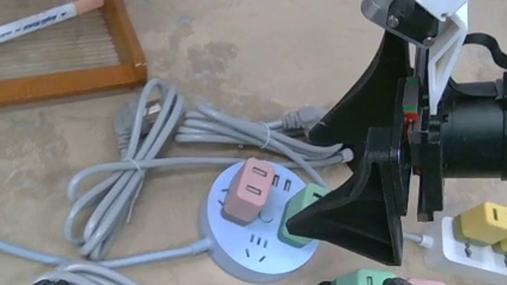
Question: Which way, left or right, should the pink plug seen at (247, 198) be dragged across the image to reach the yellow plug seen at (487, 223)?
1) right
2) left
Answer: 1

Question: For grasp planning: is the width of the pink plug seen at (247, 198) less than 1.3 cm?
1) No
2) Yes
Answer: 1

